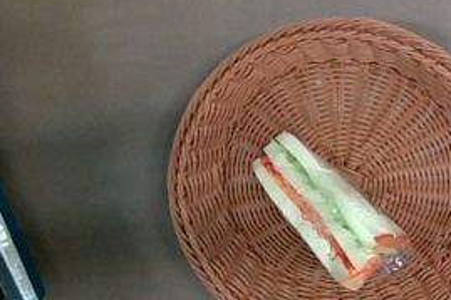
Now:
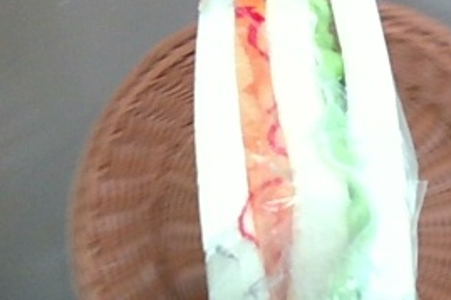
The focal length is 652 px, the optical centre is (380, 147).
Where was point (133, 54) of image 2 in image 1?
[251, 11]
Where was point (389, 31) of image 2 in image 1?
[444, 73]
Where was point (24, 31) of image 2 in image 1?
out of view
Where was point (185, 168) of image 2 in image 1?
[264, 106]
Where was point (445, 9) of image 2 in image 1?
out of view
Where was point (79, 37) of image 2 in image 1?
out of view
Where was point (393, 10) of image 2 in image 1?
out of view
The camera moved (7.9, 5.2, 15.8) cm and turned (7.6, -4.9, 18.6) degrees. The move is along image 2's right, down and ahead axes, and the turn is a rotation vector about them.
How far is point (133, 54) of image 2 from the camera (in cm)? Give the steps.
In image 1: (251, 11)
Lens distortion: small
With the camera's turn undone = (251, 11) rotated by (-7.6, 4.9, -18.6) degrees = (287, 137)
Parallax in x = 287 - 133 = 154 px
Pixels from centre = 287 - 380 = -93 px
Depth = (focal length · move right - pixels from centre · move ahead) / parallax = (652 · 7.9 - (-93) · 15.8) / 154 = (5150.8 - (-1469.4)) / 154 = 6620.2 / 154 = 43.0 cm
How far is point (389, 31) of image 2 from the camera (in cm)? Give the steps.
In image 1: (444, 73)
Lens distortion: small
With the camera's turn undone = (444, 73) rotated by (-7.6, 4.9, -18.6) degrees = (486, 132)
Parallax in y = 132 - 31 = 101 px
Pixels from centre = 132 - 147 = -15 px
Depth = (focal length · move down - pixels from centre · move ahead) / parallax = (652 · 5.2 - (-15) · 15.8) / 101 = (3390.4 - (-237)) / 101 = 3627.4 / 101 = 35.9 cm
